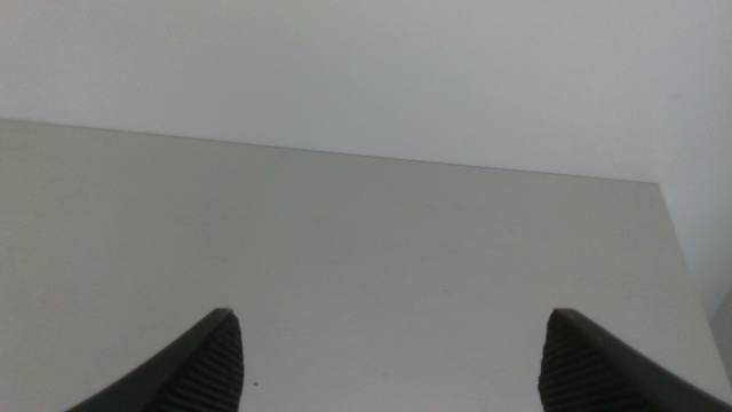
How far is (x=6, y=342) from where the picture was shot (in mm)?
448

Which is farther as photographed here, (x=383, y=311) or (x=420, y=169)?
(x=420, y=169)

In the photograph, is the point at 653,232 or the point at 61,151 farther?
the point at 61,151

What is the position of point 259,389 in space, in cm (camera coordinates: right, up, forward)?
(-8.4, -14.5, 41.0)

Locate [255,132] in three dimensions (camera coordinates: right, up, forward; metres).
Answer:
(-0.146, 0.097, 0.685)

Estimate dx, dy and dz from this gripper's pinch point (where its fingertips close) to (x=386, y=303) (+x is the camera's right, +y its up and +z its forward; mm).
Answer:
(12, -59, 356)

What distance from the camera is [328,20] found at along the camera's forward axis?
1.862ft

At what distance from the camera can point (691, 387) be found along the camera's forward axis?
0.273ft

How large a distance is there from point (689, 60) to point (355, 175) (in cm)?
37.1

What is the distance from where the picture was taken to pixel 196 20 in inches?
23.61

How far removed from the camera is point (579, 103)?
0.573m

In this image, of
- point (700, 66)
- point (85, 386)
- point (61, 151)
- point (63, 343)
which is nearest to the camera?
point (85, 386)

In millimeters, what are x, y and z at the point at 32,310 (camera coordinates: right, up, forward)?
(-305, -97, 476)

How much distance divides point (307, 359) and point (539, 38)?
0.391 metres

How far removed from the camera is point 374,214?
573 mm

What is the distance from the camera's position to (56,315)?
1.549 feet

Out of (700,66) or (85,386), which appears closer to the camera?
(85,386)

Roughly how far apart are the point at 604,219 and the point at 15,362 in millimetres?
578

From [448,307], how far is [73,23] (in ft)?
1.848

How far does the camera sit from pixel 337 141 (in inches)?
26.28

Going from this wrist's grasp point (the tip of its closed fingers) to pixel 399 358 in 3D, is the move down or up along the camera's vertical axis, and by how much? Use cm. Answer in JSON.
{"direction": "down", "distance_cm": 9.5}

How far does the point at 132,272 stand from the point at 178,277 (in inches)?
1.92

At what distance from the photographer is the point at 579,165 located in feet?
2.038

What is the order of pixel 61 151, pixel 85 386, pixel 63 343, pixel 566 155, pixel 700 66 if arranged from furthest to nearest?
pixel 61 151 > pixel 566 155 > pixel 700 66 > pixel 63 343 > pixel 85 386

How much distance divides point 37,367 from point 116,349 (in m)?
0.062

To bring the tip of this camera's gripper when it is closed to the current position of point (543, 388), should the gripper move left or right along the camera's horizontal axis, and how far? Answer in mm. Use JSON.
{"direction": "right", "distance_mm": 34}

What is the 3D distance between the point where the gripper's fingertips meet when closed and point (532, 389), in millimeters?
332
